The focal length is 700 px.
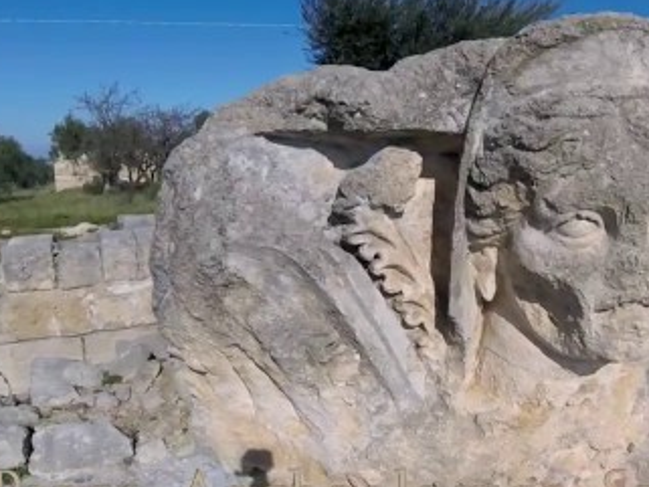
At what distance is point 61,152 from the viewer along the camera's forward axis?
80.3 ft

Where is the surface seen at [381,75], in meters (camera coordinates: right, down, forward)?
(0.17, -0.51, 2.11)

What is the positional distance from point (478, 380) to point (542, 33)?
1.18 meters

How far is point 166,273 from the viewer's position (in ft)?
8.05

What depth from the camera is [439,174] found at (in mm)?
2222

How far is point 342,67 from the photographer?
7.49 feet

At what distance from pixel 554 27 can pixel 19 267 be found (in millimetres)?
4622

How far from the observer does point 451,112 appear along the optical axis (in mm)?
2039

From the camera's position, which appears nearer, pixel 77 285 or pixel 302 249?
pixel 302 249

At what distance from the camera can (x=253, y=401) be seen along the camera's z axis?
262 cm

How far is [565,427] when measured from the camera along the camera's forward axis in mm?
2341

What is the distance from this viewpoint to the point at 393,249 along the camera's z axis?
2.24 m

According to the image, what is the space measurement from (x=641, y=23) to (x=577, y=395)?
1.23m

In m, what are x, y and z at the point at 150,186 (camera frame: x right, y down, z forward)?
(-4.18, -1.41, 17.85)

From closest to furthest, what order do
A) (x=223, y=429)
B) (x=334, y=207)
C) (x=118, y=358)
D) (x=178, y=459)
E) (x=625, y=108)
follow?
(x=625, y=108) → (x=334, y=207) → (x=223, y=429) → (x=178, y=459) → (x=118, y=358)

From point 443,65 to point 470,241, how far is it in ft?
1.78

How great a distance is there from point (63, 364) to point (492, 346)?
3.20m

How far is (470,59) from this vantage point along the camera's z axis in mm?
2008

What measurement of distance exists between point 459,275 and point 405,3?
944cm

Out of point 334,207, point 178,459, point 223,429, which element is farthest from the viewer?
point 178,459

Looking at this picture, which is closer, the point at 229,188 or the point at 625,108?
the point at 625,108

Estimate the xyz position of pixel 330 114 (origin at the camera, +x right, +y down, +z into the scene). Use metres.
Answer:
(0.02, -0.40, 2.15)

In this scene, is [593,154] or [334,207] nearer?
[593,154]
